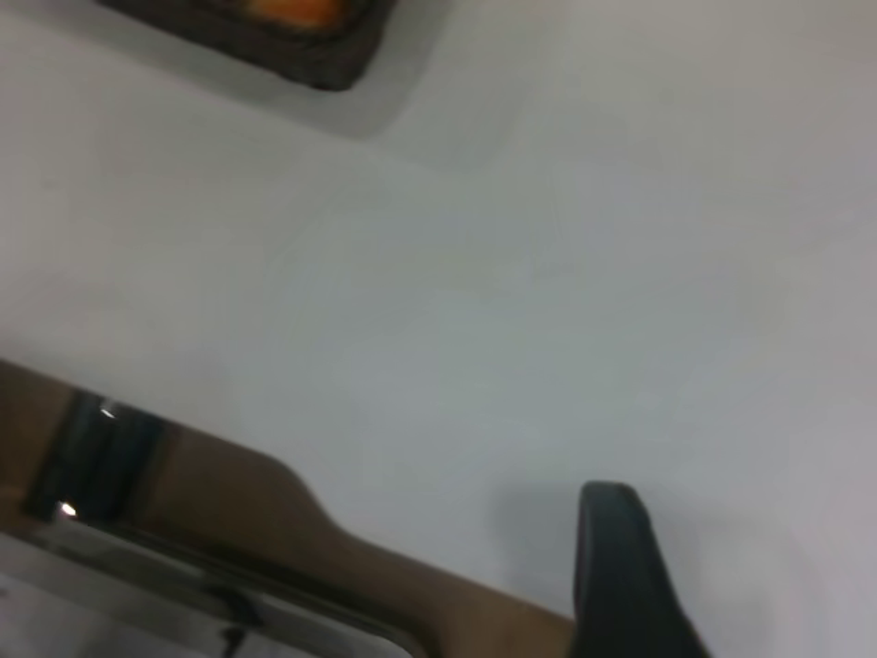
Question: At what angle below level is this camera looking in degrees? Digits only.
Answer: 81

